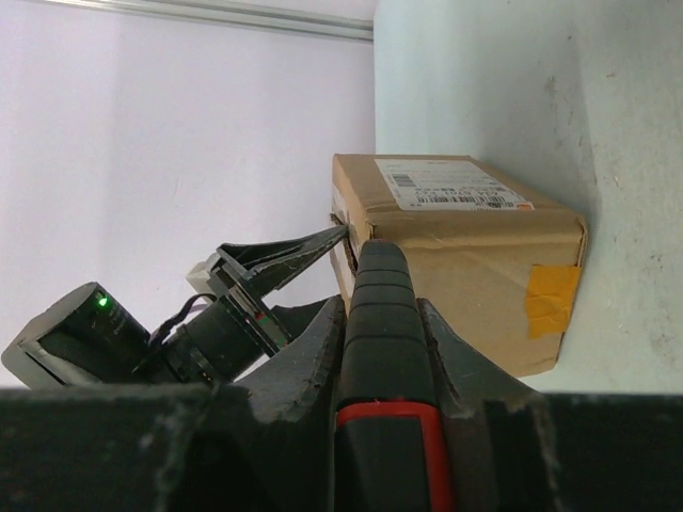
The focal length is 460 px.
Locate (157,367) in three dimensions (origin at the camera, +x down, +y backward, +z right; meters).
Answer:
(0.078, -0.332, -0.127)

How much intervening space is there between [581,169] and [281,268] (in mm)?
200

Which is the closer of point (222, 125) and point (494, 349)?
point (494, 349)

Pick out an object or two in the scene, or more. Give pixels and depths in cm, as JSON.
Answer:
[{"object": "utility knife", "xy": [384, 309], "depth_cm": 11.6}]

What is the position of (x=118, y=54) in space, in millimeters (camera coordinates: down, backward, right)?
(-339, -806, -372)

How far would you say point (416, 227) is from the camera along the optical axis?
0.216 meters

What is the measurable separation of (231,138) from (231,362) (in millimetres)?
571

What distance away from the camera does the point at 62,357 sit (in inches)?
11.72

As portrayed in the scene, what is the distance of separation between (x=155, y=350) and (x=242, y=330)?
0.062m

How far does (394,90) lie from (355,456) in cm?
66.9

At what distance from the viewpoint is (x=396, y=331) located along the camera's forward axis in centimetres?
10.5

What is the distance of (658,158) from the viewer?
192mm

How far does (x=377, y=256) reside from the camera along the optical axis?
0.155 m

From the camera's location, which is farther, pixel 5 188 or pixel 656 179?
pixel 5 188

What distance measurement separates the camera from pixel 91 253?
74.3 cm

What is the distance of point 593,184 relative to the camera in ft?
0.768

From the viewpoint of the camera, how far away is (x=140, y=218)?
76.8 cm

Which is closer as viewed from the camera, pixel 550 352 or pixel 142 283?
pixel 550 352
